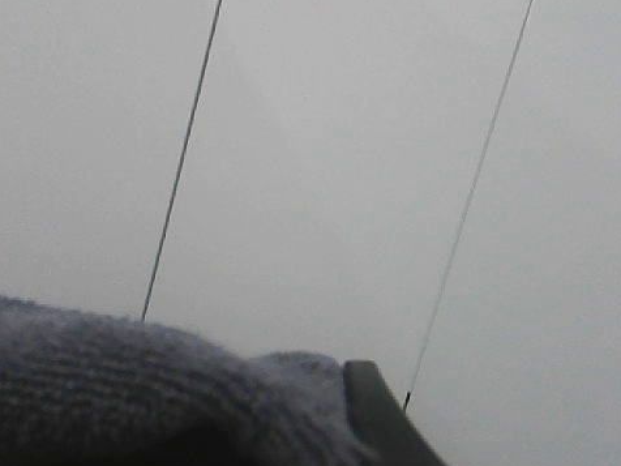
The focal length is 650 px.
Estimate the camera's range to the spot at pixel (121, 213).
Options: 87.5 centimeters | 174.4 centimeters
87.5 centimeters

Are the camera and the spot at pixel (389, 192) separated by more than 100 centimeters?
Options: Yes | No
No

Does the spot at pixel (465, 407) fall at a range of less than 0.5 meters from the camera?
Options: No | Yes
No

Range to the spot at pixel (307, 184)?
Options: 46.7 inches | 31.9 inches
31.9 inches

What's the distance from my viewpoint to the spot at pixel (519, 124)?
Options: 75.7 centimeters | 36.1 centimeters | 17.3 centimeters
75.7 centimeters

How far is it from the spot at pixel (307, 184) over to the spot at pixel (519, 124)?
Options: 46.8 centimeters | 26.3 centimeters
26.3 centimeters

